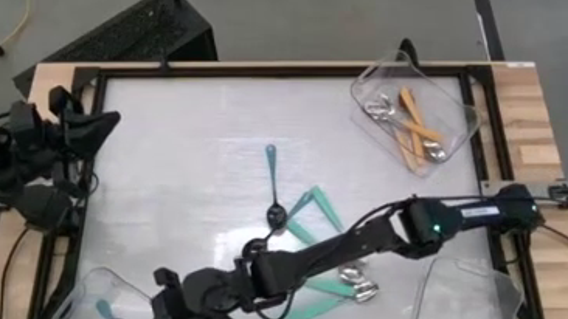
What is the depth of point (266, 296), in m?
0.740
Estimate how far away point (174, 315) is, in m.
0.717
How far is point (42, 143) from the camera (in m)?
0.672
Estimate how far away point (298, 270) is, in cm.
74.4
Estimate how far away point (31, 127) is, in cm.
64.7
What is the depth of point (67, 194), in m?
0.660
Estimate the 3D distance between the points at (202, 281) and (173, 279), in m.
0.140
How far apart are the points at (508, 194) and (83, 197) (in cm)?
72.2
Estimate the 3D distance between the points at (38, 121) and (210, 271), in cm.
31.5
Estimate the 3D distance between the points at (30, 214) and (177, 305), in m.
0.356
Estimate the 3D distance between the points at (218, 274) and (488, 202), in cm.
49.1
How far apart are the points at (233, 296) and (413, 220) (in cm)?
29.8
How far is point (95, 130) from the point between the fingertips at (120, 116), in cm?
3.9
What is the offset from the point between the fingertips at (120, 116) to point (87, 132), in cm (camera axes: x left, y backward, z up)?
4.1, 1.6, -2.3
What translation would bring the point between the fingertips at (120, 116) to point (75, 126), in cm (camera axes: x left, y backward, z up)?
6.4, 0.3, -1.3
